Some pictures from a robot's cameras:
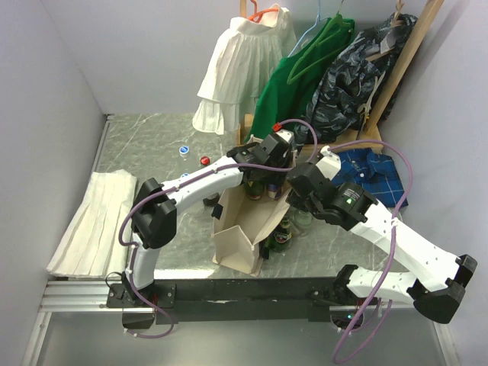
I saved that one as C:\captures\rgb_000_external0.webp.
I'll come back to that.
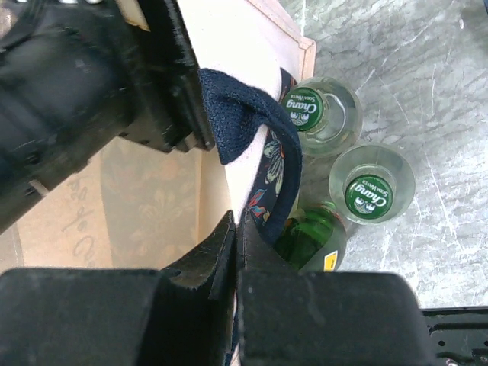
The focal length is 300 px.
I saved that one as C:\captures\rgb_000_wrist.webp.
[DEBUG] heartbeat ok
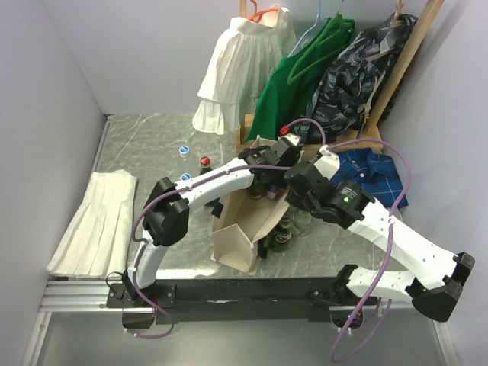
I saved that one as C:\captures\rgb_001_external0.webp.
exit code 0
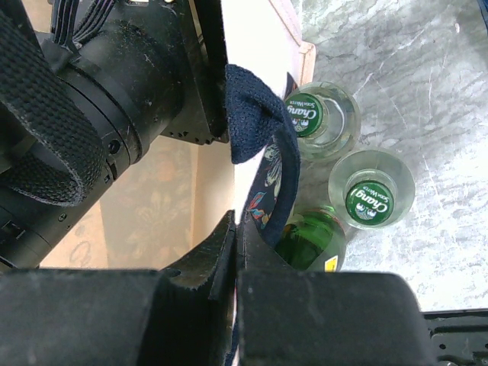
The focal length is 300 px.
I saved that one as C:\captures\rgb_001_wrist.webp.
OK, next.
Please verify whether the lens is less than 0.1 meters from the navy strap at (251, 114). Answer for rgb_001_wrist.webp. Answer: No.
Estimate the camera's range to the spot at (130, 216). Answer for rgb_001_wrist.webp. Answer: Close to 0.310 meters.
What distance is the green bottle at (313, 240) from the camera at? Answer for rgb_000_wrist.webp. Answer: Looks like 0.261 meters.
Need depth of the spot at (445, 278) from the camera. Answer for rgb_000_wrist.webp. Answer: Roughly 0.314 meters from the viewpoint.
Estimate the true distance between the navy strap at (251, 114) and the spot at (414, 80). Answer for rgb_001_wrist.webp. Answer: I'd say 0.257 meters.
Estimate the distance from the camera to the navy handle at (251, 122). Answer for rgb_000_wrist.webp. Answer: The depth is 0.132 meters.
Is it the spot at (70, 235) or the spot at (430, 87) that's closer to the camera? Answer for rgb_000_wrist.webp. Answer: The closer one is the spot at (70, 235).
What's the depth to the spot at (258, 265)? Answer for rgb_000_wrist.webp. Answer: Maybe 0.081 meters.
